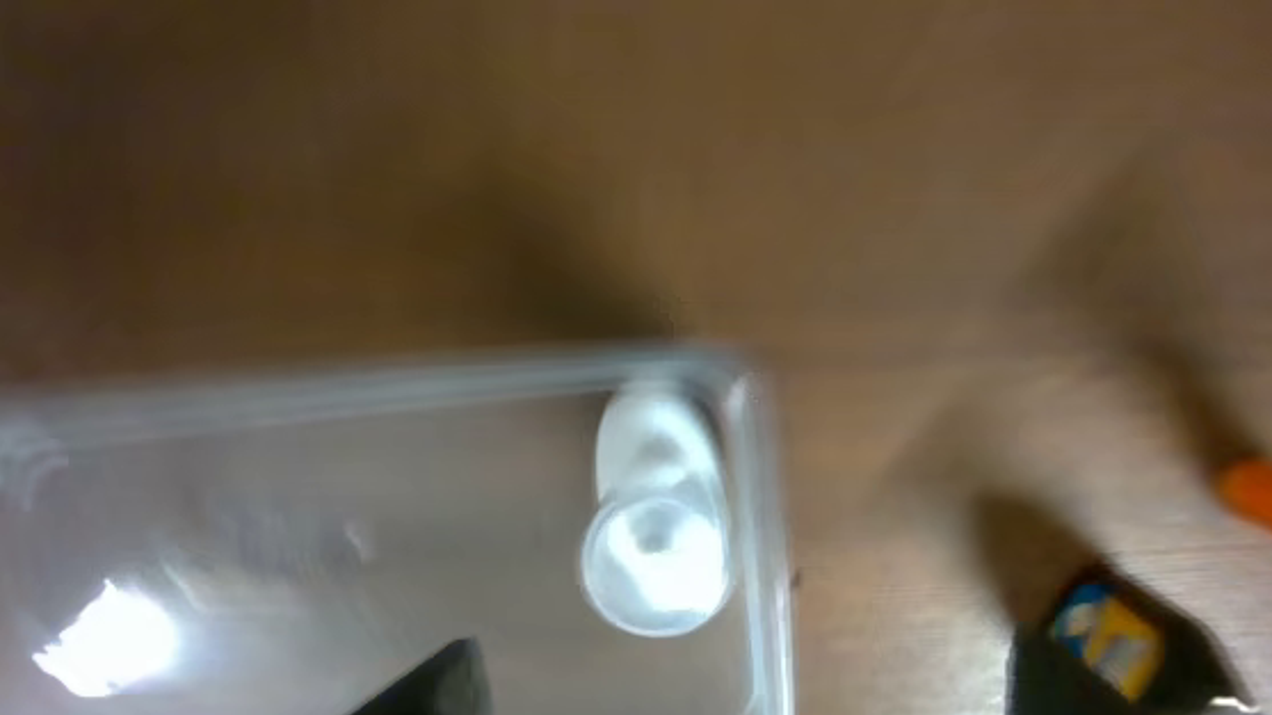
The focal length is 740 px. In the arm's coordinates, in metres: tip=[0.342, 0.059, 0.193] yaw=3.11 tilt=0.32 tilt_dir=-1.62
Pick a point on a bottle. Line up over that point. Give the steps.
Bottle: pixel (658, 515)
Where the gripper would land: (719, 531)
Offset right in the image ≈ -0.013 m
Offset up in the image ≈ 0.006 m
Image right, in the arm's axes = (cos(yaw), sin(yaw)) = (cos(3.11), sin(3.11)) = (-1.000, 0.032)
Image up, in the arm's axes = (-sin(yaw), cos(yaw)) = (-0.032, -1.000)
Move = offset right * image right + offset up * image up = -0.013 * (-1.000, 0.032) + 0.006 * (-0.032, -1.000) = (0.013, -0.006) m
New position = tip + move = (0.342, 0.059) + (0.013, -0.006) = (0.355, 0.053) m
Distance to move = sqrt(0.013^2 + (-0.006)^2) = 0.014 m
Lined up before moving (within 0.02 m)? 0.014 < 0.02, so yes
